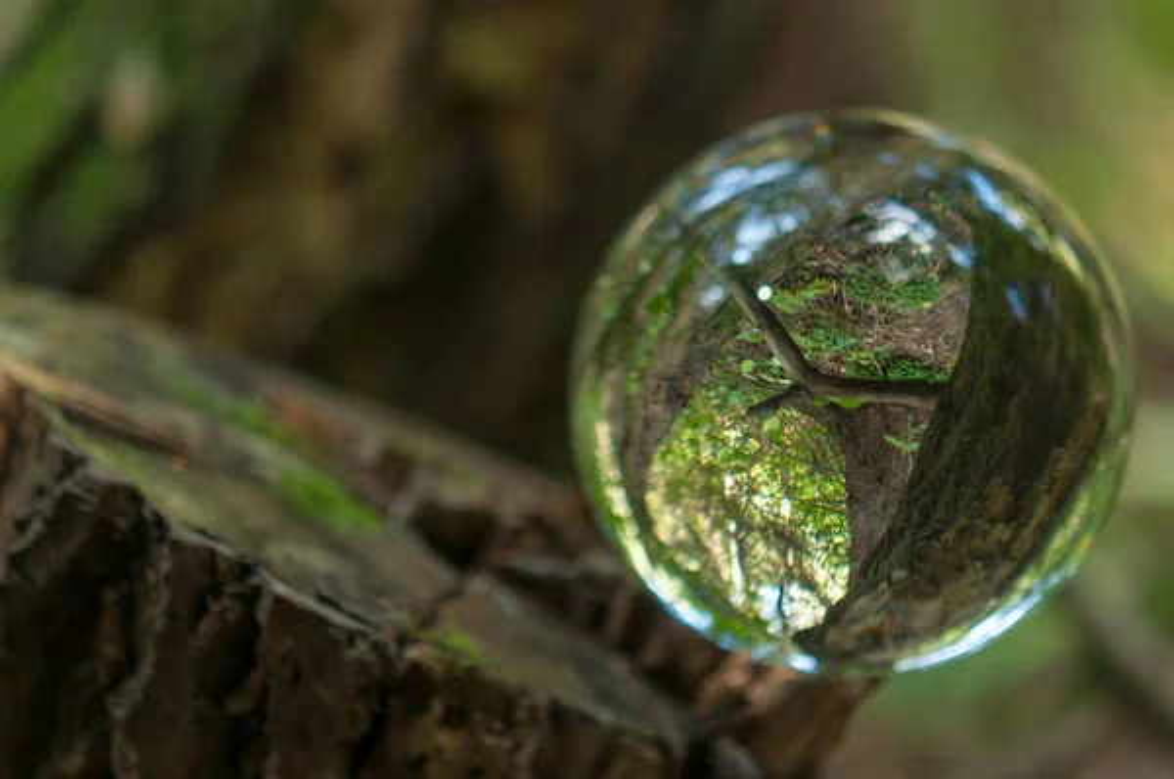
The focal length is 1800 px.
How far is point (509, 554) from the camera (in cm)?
31.5
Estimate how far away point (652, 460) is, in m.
0.264
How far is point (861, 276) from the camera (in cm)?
24.9
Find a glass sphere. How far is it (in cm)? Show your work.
Position in the image: (854, 394)
Opposite edges: (634, 566), (1073, 218)
Apparent span = √((1073 − 634)² + (566 − 218)²) = 560 px
Real span ≈ 8.0 cm
Distance from the camera = focal length × real span ÷ apparent span = 1800 × 8.0 ÷ 560 = 25.7 cm
